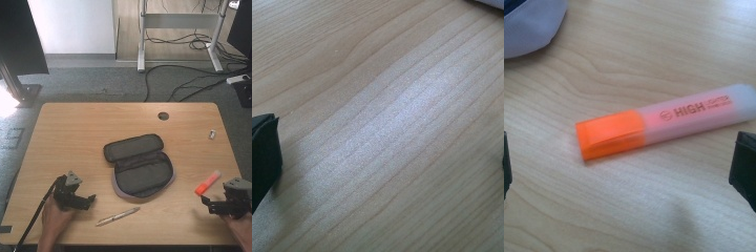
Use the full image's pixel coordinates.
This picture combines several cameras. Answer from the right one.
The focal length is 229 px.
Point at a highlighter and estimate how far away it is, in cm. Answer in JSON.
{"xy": [670, 126], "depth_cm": 14.0}
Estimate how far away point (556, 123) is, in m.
0.161
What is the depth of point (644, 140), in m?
0.140
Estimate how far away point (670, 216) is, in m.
0.125
